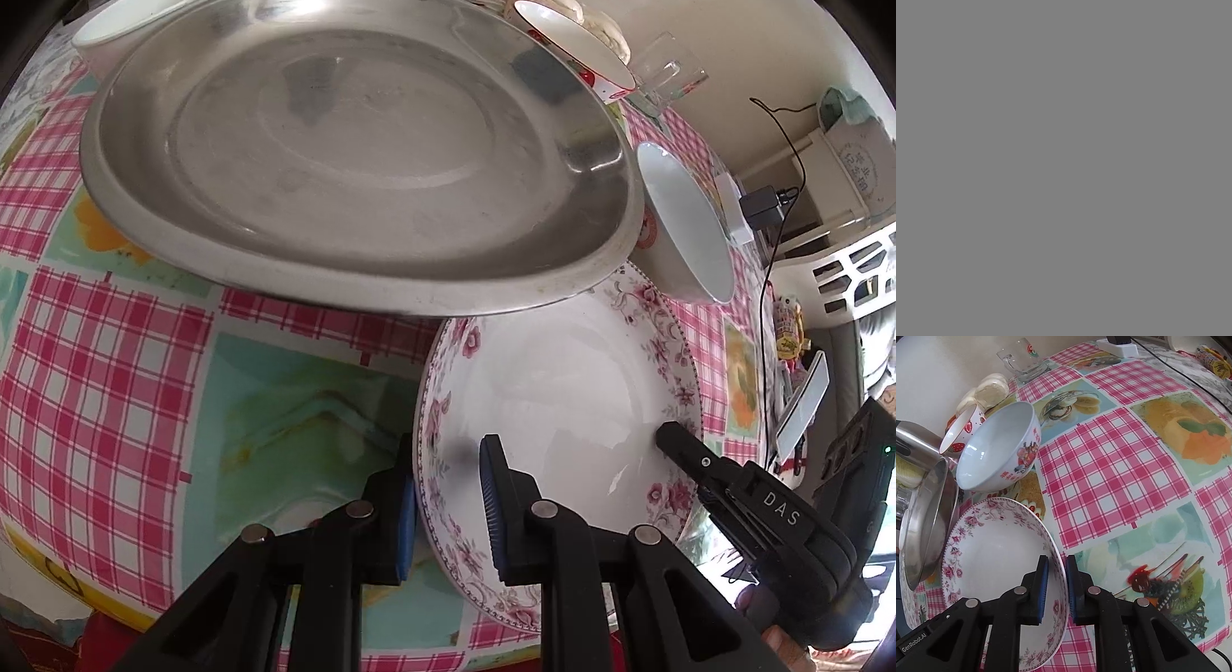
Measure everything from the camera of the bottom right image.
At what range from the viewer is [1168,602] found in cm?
8.1

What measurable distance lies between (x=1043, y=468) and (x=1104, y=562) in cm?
11.6

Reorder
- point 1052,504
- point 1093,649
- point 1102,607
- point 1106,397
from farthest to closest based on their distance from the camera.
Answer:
point 1106,397
point 1052,504
point 1093,649
point 1102,607

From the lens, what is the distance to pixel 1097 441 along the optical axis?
154mm

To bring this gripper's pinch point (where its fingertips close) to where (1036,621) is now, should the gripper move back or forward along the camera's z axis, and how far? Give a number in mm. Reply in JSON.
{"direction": "back", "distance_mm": 68}

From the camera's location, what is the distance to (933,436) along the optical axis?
1.154 feet

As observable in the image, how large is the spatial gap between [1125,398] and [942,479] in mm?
328

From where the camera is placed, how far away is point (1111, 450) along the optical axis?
0.14 meters

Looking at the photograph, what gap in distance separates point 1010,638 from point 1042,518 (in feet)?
0.38

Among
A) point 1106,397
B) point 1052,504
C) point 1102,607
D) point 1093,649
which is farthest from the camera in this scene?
point 1106,397

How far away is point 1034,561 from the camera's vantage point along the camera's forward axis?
13.5cm

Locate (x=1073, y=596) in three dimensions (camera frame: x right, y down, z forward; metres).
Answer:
(0.006, 0.047, 0.072)

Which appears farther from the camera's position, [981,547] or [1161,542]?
[981,547]

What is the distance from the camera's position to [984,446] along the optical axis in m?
0.18

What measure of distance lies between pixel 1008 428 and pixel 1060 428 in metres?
0.06

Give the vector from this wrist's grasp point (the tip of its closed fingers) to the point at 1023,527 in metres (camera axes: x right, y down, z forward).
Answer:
(-0.033, -0.026, 0.022)

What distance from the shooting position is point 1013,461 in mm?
120

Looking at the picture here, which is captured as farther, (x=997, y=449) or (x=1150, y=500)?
(x=997, y=449)

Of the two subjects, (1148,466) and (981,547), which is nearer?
(1148,466)

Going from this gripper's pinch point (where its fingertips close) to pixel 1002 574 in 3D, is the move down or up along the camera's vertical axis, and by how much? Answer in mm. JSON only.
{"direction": "down", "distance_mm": 26}

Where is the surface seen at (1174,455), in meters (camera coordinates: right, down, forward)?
(0.102, -0.046, 0.115)

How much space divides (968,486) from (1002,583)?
107 millimetres

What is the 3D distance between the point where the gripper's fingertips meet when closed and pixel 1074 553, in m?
0.02

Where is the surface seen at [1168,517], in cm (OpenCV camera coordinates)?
(8.1, 0.8, 10.4)

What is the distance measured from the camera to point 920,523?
24.2cm

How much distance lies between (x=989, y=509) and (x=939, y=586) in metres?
0.21

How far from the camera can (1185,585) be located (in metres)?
0.08
